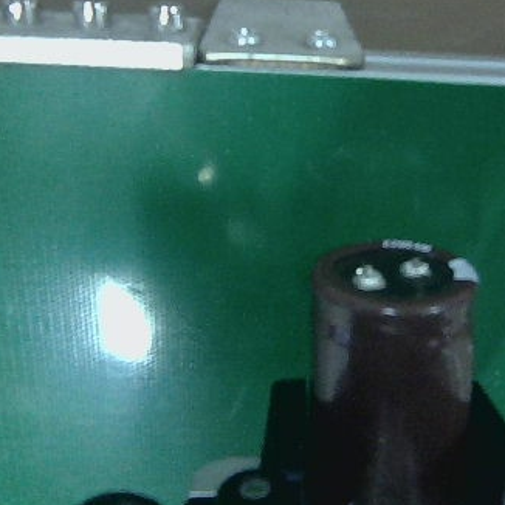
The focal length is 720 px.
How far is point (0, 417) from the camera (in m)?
0.17
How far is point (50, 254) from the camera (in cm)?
15.6
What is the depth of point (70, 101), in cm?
14.3
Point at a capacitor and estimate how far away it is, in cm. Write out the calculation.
Location: (391, 384)
Edges: (312, 385), (471, 391)
Size in pixels = √((471 - 312)² + (391 - 385)²) = 159 px
True size ≈ 3.0 cm
Distance = focal length · true size / size in pixels = 720 · 3.0 / 159 = 13.6 cm
